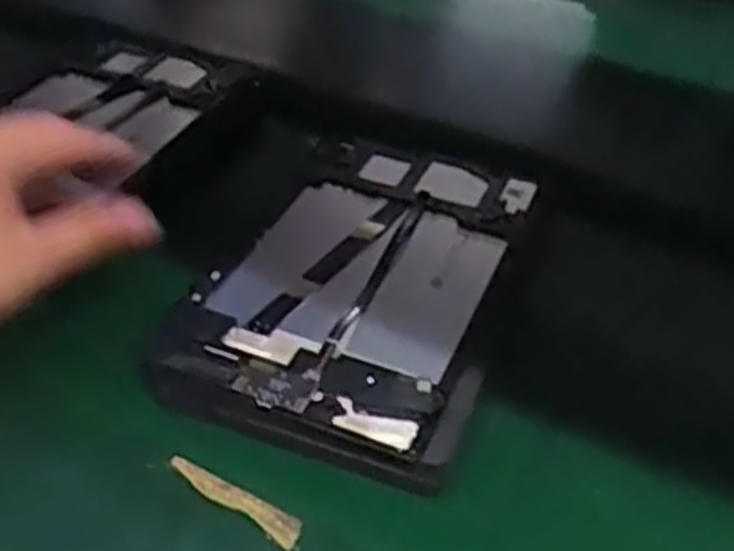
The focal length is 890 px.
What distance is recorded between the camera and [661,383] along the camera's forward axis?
111.9 cm

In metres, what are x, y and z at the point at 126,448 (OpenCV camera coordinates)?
(-0.113, 0.081, 0.415)

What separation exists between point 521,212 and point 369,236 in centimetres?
9.6

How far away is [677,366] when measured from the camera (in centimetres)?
111.5

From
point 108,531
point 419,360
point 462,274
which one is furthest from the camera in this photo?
point 462,274

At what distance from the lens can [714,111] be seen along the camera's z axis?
99.0 cm

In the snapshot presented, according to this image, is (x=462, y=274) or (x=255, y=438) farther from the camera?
(x=462, y=274)

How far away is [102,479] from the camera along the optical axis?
0.41 metres

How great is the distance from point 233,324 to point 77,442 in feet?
0.31

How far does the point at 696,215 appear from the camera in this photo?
106.0 cm

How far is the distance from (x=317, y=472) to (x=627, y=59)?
707 mm

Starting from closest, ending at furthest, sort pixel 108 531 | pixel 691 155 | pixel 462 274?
pixel 108 531 → pixel 462 274 → pixel 691 155

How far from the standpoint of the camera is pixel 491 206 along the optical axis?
544mm

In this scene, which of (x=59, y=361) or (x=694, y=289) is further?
(x=694, y=289)

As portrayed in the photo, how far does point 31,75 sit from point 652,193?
2.347 feet

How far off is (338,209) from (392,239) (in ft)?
0.16

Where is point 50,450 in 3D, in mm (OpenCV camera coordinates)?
(-148, 82, 414)

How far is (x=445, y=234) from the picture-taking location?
1.737 feet

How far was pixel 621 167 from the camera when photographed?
1027 mm

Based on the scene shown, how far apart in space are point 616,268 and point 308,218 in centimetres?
63.5

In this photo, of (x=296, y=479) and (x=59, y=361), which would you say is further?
(x=59, y=361)

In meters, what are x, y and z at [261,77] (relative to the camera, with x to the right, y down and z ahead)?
(-0.075, -0.141, 0.631)

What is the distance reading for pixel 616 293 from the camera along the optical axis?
1087 mm
